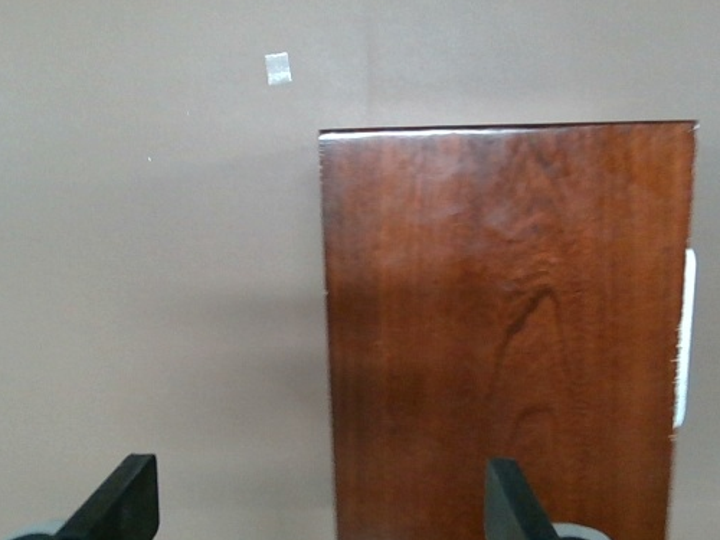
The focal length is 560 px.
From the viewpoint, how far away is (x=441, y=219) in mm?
385

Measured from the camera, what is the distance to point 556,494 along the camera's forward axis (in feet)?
1.391

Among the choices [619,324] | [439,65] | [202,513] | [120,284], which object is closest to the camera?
[619,324]

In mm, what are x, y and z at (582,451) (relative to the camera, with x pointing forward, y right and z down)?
(417, 166, 135)

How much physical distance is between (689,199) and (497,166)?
134 mm

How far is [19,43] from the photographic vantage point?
1.854 ft

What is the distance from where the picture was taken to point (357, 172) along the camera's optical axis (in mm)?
379

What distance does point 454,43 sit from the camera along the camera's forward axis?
55.9 centimetres

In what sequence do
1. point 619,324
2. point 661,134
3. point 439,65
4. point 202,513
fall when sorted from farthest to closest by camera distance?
point 202,513 > point 439,65 > point 619,324 > point 661,134

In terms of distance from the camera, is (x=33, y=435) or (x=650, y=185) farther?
(x=33, y=435)

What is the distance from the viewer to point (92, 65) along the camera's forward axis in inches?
22.38

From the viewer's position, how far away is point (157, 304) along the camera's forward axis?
2.022 ft

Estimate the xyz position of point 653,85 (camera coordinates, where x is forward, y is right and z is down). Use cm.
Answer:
(56.5, 30.0, -18.9)

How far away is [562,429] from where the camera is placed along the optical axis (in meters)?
0.414

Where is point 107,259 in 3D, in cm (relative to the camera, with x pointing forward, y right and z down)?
(60.8, -27.7, -1.1)

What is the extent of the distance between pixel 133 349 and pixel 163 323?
4.7 centimetres

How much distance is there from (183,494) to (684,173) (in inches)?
24.08

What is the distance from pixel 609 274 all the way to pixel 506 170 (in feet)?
0.343

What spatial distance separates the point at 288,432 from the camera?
0.643 meters

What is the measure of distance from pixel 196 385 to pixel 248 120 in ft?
0.984

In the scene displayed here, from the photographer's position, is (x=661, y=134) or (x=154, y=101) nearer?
(x=661, y=134)

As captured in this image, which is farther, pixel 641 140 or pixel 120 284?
pixel 120 284

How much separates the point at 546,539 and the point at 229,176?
1.736 feet
